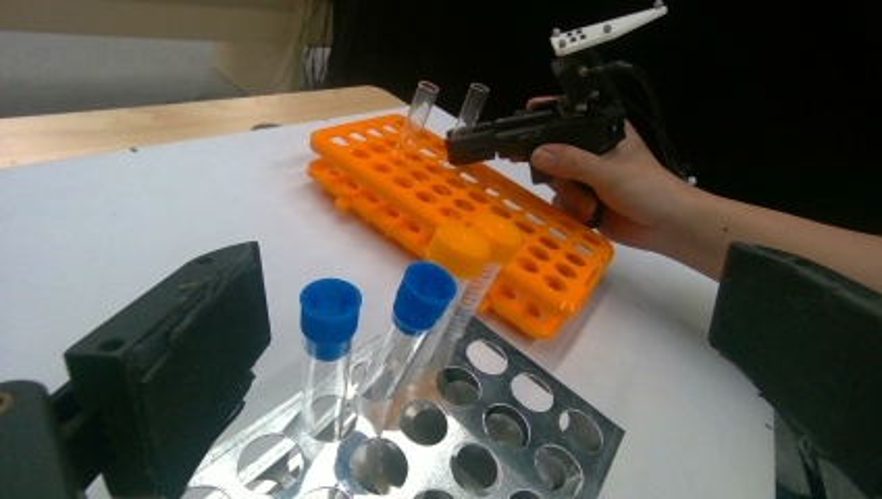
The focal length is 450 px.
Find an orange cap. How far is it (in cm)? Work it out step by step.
Location: (458, 250)
Opposite edges: (434, 237), (486, 263)
Size in pixels = √((486 − 434)² + (263 − 237)²) = 58 px
Physical size ≈ 2.0 cm
Distance from the camera = focal length × physical size / size in pixels = 450 × 2.0 / 58 = 15.5 cm
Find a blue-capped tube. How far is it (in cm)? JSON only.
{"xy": [329, 296], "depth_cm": 12.4}
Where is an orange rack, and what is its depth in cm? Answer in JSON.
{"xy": [394, 181], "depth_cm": 33.8}
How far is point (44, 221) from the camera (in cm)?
26.8
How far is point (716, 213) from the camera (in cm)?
34.5
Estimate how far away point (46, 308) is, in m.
0.226
